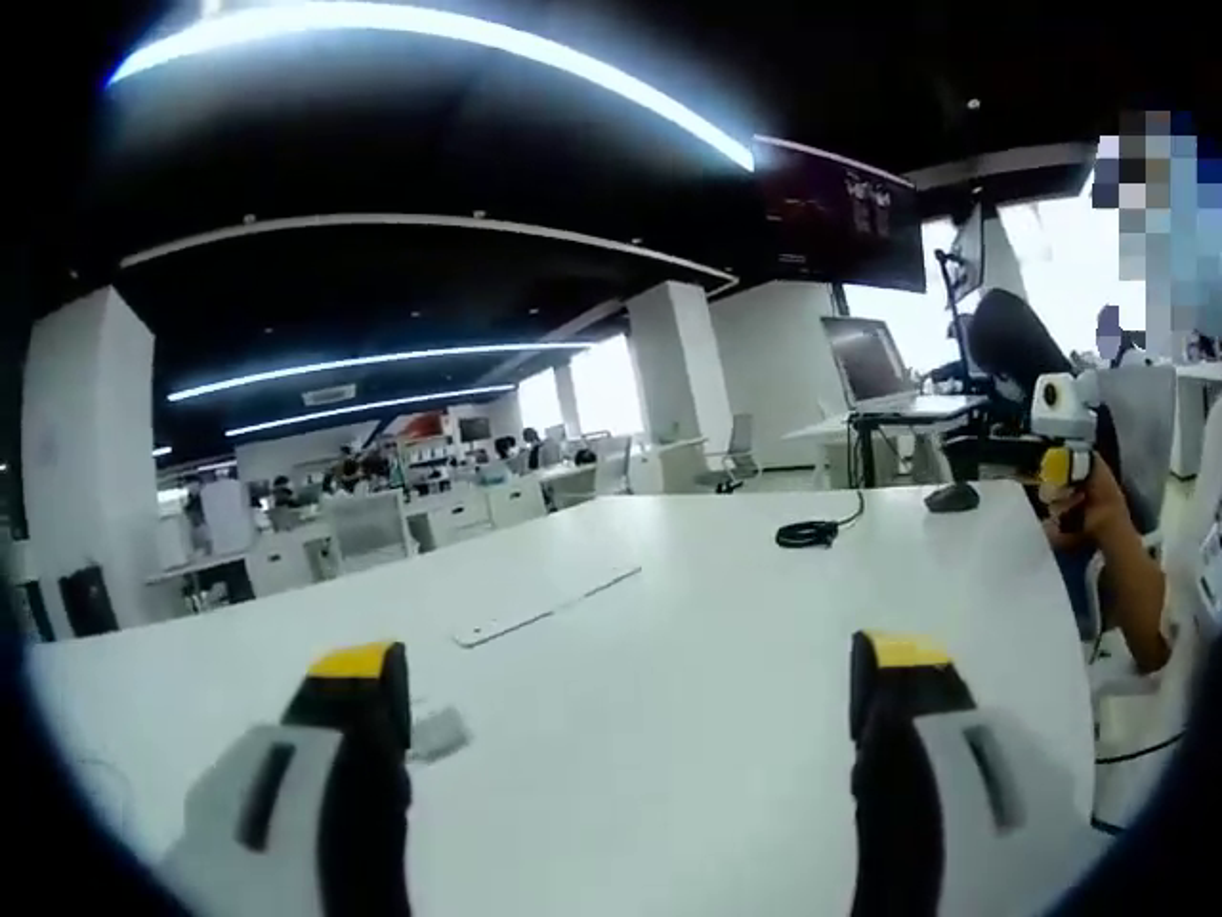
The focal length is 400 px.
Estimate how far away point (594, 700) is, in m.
0.289
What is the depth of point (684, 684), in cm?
28.9
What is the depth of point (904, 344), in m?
3.553
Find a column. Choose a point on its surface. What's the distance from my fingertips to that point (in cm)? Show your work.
Where the fingertips would meet: at (613, 611), depth ~ 12.4 cm
Column: at (684, 396), depth ~ 438.2 cm
Forward = object depth - fingertip depth = 438.2 - 12.4 = 425.8 cm
Right of the fingertips ~ 70.3 cm
Down from the fingertips ~ -71.6 cm
Distance = sqrt(forward**2 + right**2 + down**2) = sqrt(425.8**2 + 70.3**2 + (-71.6)**2) = 437.5 cm
